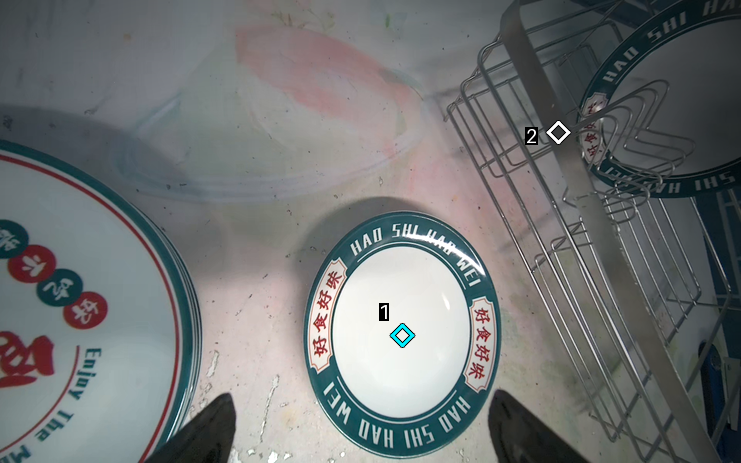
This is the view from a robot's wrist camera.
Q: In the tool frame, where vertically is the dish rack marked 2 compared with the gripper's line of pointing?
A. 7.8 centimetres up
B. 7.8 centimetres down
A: A
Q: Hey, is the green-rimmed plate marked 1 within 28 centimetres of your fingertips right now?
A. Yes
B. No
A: A
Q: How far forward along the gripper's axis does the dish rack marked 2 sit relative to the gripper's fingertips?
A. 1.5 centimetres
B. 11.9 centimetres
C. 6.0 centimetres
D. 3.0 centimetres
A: B
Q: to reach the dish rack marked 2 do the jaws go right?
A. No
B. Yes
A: B
